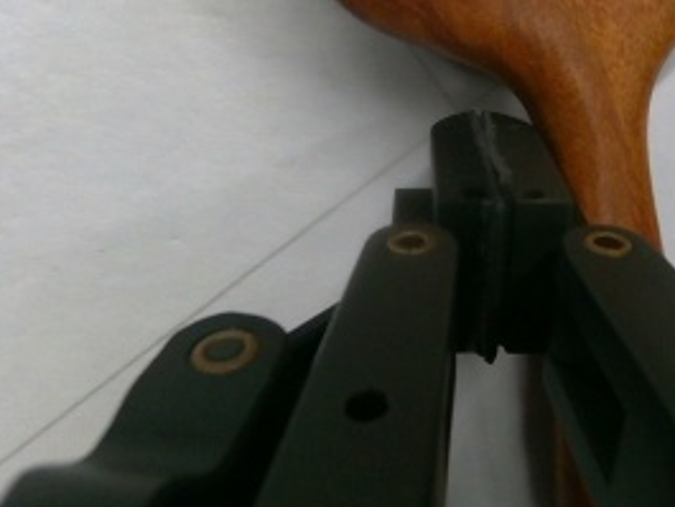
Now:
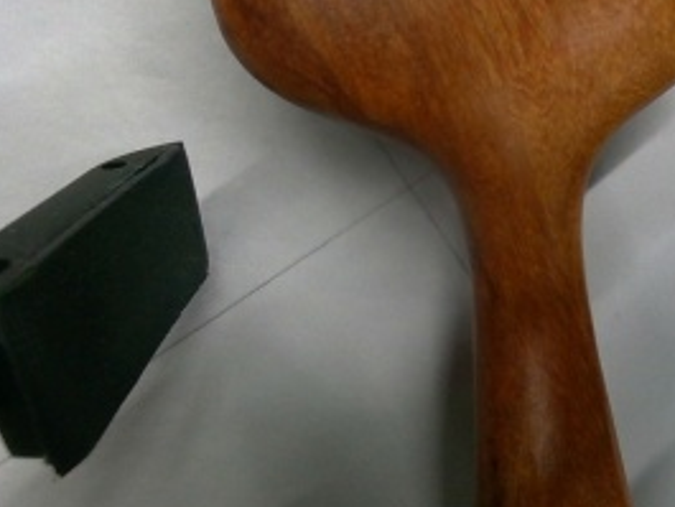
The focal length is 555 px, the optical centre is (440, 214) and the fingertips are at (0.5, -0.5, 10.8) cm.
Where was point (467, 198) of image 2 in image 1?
[549, 112]
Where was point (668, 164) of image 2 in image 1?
out of view
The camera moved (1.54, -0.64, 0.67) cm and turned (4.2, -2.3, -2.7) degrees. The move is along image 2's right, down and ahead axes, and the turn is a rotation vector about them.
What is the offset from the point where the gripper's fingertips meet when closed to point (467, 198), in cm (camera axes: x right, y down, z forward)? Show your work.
In image 1: (549, 112)
Lens distortion: small
Without the rotation = (549, 112) rotated by (-4.2, 2.3, 2.7) degrees = (575, 159)
Shift in x = 575 - 467 = 108 px
Pixels from centre = 575 - 440 = 135 px
Depth = (focal length * move right - pixels from centre * move ahead) / shift = (555 * 1.54 - 135 * 0.67) / 108 = (854.7 - 90.45) / 108 = 764.25 / 108 = 7.1 cm
Right of the camera = (x - centre x) * depth / focal length = (467 - 440) * 7.1 / 555 = 0.3 cm
Down from the camera = (y - centre y) * depth / focal length = (198 - 214) * 7.1 / 555 = -0.2 cm
From the fingertips = (right, down, depth) - fingertips = (0.3, -0.2, 7.1) - (0.5, -0.5, 10.8) = (-0.2, 0.3, -3.7) cm
Between the fingers? maybe
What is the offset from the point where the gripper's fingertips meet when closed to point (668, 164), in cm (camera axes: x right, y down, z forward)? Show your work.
In image 1: out of view, so can't triangulate
Estimated depth ~ 11.4 cm
Right of the camera = (x - centre x) * depth / focal length = (668 - 440) * 11.4 / 555 = 4.7 cm
Down from the camera = (y - centre y) * depth / focal length = (164 - 214) * 11.4 / 555 = -1.0 cm
From the fingertips = (right, down, depth) - fingertips = (4.7, -1.0, 11.4) - (0.5, -0.5, 10.8) = (4.2, -0.5, 0.6) cm
Between the fingers? maybe
